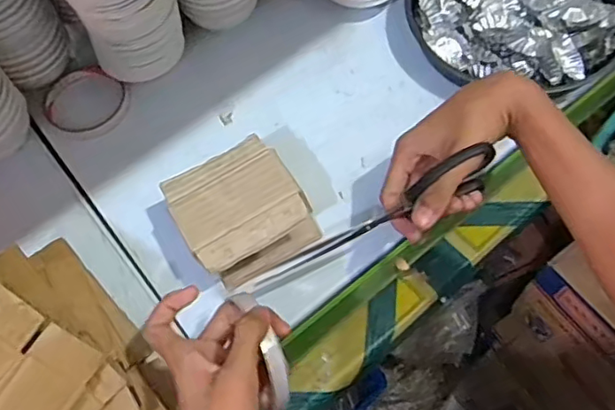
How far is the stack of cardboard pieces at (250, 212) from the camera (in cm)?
49.1
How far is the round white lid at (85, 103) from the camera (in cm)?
57.9
